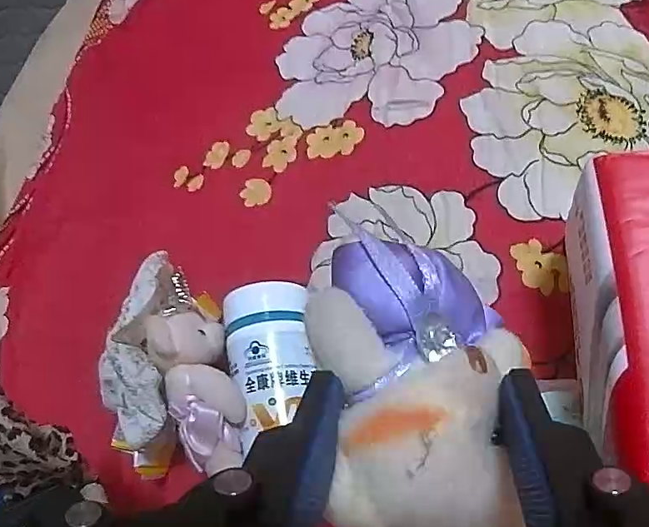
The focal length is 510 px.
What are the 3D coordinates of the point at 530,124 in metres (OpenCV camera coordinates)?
(0.117, -0.081, 0.270)

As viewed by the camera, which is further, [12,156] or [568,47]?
[12,156]

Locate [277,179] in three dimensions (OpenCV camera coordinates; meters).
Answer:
(-0.032, -0.056, 0.338)

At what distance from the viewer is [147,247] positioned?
0.362m

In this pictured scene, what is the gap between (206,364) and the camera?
0.253 metres

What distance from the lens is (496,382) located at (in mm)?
119

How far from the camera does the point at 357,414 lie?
11.8cm

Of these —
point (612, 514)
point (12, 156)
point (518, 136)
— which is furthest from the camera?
point (12, 156)

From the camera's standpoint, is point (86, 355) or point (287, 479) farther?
point (86, 355)

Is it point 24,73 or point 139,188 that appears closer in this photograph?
point 139,188

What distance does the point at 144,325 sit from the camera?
24.1 cm

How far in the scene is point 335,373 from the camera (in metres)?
0.127

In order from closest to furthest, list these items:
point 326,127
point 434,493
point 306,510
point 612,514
point 612,514 < point 306,510 < point 434,493 < point 326,127

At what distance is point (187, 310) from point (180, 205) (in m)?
0.130

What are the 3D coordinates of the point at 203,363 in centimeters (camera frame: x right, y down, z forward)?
(-6.2, 5.0, 25.1)

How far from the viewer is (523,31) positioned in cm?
30.3

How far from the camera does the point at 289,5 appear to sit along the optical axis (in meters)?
0.415

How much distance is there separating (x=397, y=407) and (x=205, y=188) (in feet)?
0.924

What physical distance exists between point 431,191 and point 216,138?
184mm

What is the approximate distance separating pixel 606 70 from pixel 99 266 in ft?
1.278

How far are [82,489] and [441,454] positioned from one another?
0.477 feet

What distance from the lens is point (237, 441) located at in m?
0.231

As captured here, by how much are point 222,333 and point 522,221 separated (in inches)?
6.65
